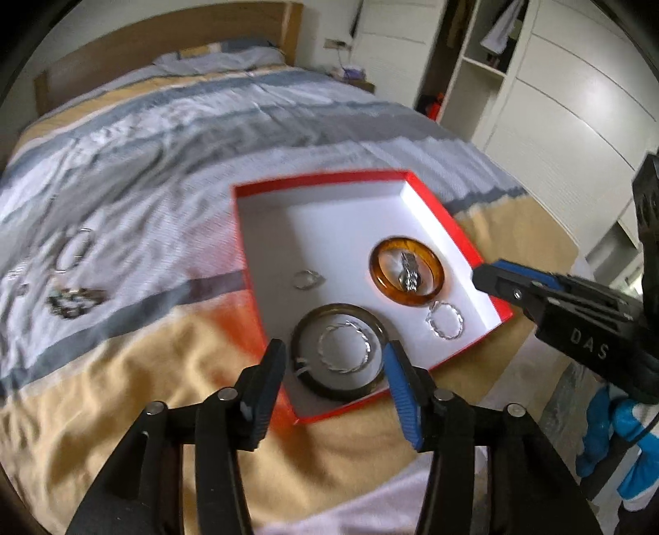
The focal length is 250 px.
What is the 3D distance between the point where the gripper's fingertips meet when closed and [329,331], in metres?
0.061

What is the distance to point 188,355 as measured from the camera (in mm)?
152

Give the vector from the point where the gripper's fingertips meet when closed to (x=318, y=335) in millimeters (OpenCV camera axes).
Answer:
(-12, 6, 57)

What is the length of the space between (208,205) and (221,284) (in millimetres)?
111

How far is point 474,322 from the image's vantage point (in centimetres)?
22.1

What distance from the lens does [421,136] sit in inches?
17.98

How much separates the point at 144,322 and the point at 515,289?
255mm

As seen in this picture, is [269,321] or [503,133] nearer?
[269,321]

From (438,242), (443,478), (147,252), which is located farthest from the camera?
(438,242)

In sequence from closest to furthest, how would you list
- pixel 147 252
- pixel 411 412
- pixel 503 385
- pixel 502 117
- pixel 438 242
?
pixel 411 412
pixel 503 385
pixel 147 252
pixel 438 242
pixel 502 117

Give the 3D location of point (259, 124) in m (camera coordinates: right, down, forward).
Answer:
(-0.141, -0.292, 0.394)

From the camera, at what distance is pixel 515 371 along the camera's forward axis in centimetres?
18.3

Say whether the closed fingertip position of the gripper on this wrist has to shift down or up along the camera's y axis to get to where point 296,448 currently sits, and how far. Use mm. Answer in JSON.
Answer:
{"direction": "down", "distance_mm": 69}

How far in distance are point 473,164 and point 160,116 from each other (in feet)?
2.481

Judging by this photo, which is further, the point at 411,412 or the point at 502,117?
the point at 502,117

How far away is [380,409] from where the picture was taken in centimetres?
15.7

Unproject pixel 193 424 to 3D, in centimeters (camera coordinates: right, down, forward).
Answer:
(-4.6, 4.6, 6.3)

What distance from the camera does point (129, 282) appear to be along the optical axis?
6.88 inches

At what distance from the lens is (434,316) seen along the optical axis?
8.55 inches

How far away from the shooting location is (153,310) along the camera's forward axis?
0.538ft

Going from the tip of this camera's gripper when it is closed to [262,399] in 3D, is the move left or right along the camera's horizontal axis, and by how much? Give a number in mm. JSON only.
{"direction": "left", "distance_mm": 23}

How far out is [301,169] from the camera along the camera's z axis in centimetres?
30.2

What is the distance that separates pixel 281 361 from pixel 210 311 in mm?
100

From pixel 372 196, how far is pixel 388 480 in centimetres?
28.1

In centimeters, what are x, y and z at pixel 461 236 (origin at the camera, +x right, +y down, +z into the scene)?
(12.9, -4.5, 23.4)

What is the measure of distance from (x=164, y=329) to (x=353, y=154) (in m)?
0.331

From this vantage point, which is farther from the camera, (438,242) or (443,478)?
(438,242)
